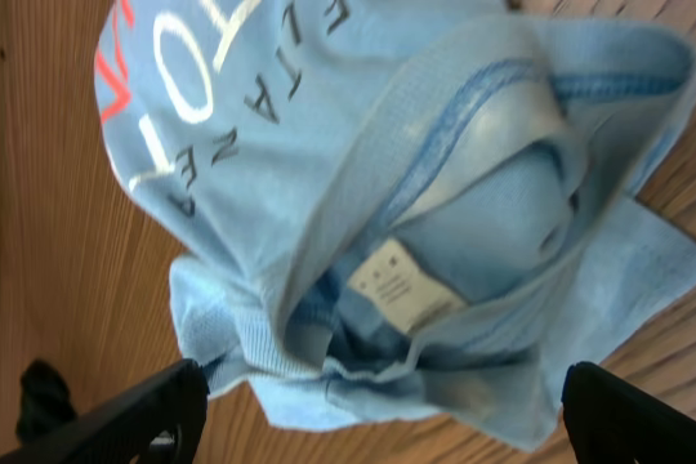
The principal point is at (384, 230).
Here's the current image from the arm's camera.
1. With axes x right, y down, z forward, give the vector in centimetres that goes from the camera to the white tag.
(1.4, 2.1, 12.8)
